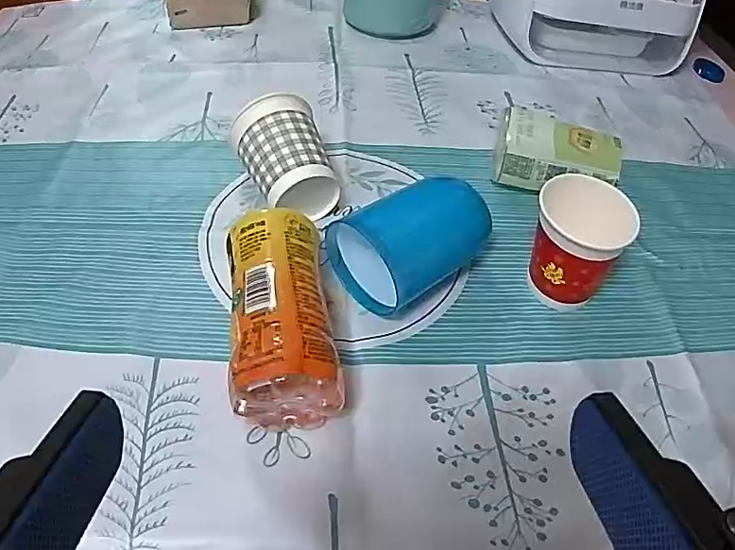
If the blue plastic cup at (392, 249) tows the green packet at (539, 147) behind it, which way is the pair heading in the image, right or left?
Left.
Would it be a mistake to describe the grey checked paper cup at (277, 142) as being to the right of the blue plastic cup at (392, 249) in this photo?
Yes.
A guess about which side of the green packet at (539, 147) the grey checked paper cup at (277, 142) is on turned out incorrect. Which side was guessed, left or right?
Right.
